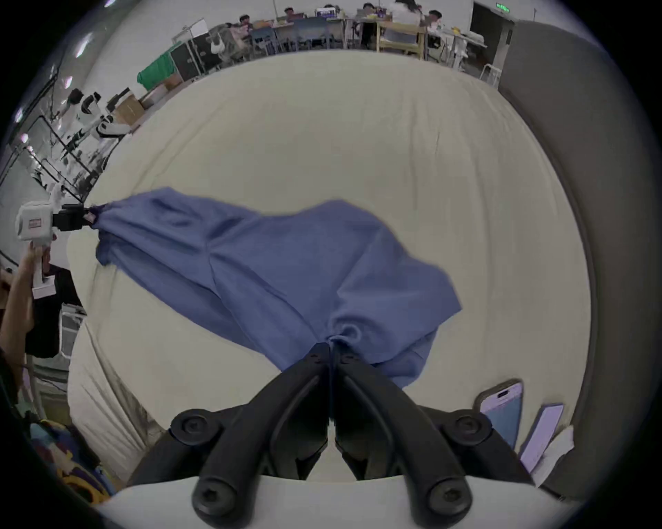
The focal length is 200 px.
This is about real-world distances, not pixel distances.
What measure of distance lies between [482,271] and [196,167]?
484 millimetres

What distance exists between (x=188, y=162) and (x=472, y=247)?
0.51 metres

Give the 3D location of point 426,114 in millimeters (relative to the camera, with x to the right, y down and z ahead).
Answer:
(193, -304, 287)

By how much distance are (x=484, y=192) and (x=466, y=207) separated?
0.187 ft

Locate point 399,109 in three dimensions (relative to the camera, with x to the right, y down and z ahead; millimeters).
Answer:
(137, -309, 294)

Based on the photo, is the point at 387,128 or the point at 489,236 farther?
the point at 387,128

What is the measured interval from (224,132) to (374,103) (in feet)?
1.04

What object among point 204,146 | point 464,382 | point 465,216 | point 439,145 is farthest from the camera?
point 204,146

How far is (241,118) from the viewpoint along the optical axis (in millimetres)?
329

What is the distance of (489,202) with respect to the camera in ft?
0.69

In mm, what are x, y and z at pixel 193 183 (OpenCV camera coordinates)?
(-239, -142, 268)

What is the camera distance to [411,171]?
9.18 inches

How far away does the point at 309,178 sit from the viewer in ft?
0.79

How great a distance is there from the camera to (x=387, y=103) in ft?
1.00

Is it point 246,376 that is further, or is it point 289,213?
point 289,213

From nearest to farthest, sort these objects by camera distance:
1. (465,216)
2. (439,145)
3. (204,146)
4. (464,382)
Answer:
(464,382)
(465,216)
(439,145)
(204,146)

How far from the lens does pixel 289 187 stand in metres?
0.24

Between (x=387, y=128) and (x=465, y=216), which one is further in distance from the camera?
(x=387, y=128)

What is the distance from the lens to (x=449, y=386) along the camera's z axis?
0.17 m

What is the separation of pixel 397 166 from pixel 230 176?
0.815ft

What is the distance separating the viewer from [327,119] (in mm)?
291

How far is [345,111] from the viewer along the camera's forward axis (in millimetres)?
298

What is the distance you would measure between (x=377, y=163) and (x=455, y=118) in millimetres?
269
